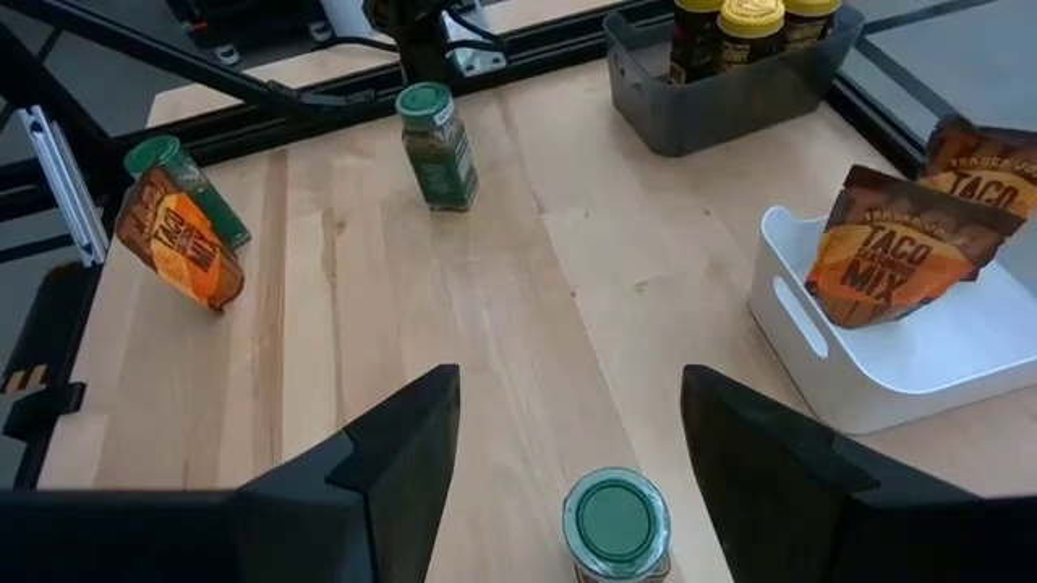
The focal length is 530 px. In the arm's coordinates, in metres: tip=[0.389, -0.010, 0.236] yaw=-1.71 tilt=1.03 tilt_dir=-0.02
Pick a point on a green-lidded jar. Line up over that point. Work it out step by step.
Green-lidded jar: at (613, 509)
Going straight down, the gripper lands at: (609, 536)
Error right in the picture ≈ 0.003 m
Error up in the picture ≈ 0.010 m
Picture right, in the arm's axes = (cos(yaw), sin(yaw)) = (cos(-1.71), sin(-1.71)) = (-0.139, -0.990)
Picture up, in the arm's axes = (-sin(yaw), cos(yaw)) = (0.990, -0.139)
Move = error right * picture right + error up * picture up = 0.003 * (-0.139, -0.990) + 0.010 * (0.990, -0.139) = (0.009, -0.004) m
Target = tip + move = (0.389, -0.010) + (0.009, -0.004) = (0.398, -0.014) m
Distance to move = sqrt(0.009^2 + (-0.004)^2) = 0.010 m
Lined up already (within 0.02 m)? 0.010 < 0.02, so yes
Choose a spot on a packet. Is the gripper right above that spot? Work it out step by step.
Packet: at (909, 235)
Going straight down, the gripper lands at: (609, 536)
Error right in the picture ≈ 0.184 m
Error up in the picture ≈ 0.155 m
Picture right, in the arm's axes = (cos(yaw), sin(yaw)) = (cos(-1.71), sin(-1.71)) = (-0.139, -0.990)
Picture up, in the arm's axes = (-sin(yaw), cos(yaw)) = (0.990, -0.139)
Move = error right * picture right + error up * picture up = 0.184 * (-0.139, -0.990) + 0.155 * (0.990, -0.139) = (0.128, -0.204) m
Target = tip + move = (0.389, -0.010) + (0.128, -0.204) = (0.517, -0.214) m
Distance to move = sqrt(0.128^2 + (-0.204)^2) = 0.241 m
Lined up (within 0.02 m)? 0.241 >= 0.02, so no
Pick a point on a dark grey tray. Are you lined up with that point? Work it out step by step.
Dark grey tray: at (692, 115)
Going straight down, the gripper lands at: (609, 536)
Error right in the picture ≈ 0.102 m
Error up in the picture ≈ 0.341 m
Picture right, in the arm's axes = (cos(yaw), sin(yaw)) = (cos(-1.71), sin(-1.71)) = (-0.139, -0.990)
Picture up, in the arm's axes = (-sin(yaw), cos(yaw)) = (0.990, -0.139)
Move = error right * picture right + error up * picture up = 0.102 * (-0.139, -0.990) + 0.341 * (0.990, -0.139) = (0.323, -0.148) m
Target = tip + move = (0.389, -0.010) + (0.323, -0.148) = (0.712, -0.158) m
Distance to move = sqrt(0.323^2 + (-0.148)^2) = 0.355 m
Lined up (within 0.02 m)? 0.355 >= 0.02, so no
